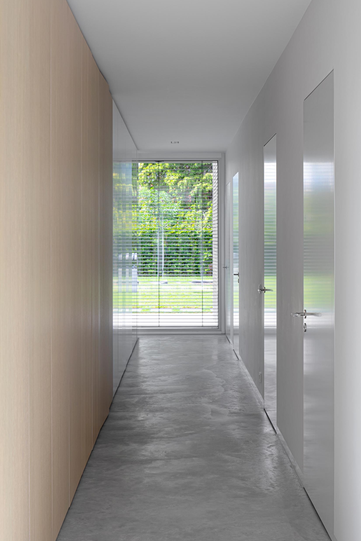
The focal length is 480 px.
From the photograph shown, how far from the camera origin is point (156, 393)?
15.6 feet

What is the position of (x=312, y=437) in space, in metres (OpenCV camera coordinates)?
(0.74, 0.94, 2.71)

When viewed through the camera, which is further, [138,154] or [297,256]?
[138,154]

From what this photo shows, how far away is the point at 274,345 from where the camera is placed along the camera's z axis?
3.86 meters

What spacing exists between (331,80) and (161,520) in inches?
94.4

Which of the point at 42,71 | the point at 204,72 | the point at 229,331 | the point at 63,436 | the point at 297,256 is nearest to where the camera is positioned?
the point at 42,71

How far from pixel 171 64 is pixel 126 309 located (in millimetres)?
2953

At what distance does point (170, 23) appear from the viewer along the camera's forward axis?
9.82 feet

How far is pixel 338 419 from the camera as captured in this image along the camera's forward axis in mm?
2227

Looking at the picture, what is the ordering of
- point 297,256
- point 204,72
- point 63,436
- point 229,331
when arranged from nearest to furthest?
point 63,436
point 297,256
point 204,72
point 229,331

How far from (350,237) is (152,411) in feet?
9.00

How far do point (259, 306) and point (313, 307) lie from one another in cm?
180

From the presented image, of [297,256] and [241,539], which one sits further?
[297,256]

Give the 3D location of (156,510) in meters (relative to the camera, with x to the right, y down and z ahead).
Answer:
(-0.13, 1.31, 2.63)

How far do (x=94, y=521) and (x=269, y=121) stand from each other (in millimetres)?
3164

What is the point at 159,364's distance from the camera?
594 cm

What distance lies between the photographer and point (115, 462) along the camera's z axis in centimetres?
323

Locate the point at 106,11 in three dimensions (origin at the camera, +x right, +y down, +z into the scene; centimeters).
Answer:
(-43, -153, 283)

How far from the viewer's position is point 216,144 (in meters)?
7.14

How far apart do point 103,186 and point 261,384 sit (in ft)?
7.56

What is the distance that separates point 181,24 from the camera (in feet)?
9.88

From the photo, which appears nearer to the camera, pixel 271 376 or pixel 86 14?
pixel 86 14

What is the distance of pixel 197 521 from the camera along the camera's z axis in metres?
2.52
